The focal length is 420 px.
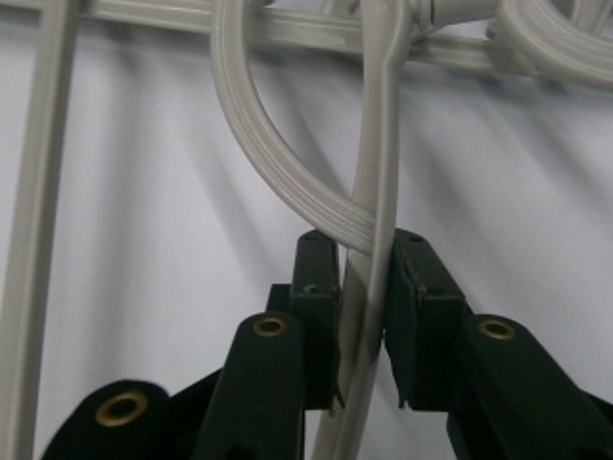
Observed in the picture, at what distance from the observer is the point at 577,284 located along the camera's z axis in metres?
0.131

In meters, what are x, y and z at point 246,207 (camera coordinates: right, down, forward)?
(-0.020, -0.007, 0.140)

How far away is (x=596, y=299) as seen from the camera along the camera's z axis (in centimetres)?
13.0

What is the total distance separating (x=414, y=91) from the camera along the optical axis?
15.1cm

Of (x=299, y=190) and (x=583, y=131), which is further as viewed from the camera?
(x=583, y=131)

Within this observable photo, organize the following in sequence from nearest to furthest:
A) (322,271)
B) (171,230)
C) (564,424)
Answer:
(564,424), (322,271), (171,230)

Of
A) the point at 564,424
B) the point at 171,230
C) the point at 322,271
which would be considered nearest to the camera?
the point at 564,424

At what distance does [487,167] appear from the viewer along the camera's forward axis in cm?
14.2

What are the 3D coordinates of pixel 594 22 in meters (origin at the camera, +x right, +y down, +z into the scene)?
(0.091, -0.066, 0.128)

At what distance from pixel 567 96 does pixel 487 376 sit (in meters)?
0.136

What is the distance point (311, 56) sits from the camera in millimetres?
153

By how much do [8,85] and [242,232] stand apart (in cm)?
10.5

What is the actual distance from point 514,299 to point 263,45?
0.125m

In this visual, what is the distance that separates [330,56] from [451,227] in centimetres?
7.6

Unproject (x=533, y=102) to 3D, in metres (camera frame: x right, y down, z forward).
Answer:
(0.083, -0.046, 0.149)

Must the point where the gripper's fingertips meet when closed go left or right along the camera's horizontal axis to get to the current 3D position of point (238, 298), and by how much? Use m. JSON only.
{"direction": "left", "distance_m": 0.033}

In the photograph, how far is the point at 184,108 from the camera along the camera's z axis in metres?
0.151

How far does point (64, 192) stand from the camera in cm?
14.2

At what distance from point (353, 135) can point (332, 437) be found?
9.7 centimetres

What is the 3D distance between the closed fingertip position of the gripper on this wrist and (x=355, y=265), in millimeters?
25

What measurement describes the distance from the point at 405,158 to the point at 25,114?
0.443ft

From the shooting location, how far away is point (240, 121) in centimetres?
8.9

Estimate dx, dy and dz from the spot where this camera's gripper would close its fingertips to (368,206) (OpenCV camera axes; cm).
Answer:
(0.1, -1.2, -2.4)

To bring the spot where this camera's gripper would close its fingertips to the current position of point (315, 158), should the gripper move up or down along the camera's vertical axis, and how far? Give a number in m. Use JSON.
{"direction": "up", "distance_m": 0.031}

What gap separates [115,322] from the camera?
13.1 cm

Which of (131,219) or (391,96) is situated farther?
(131,219)
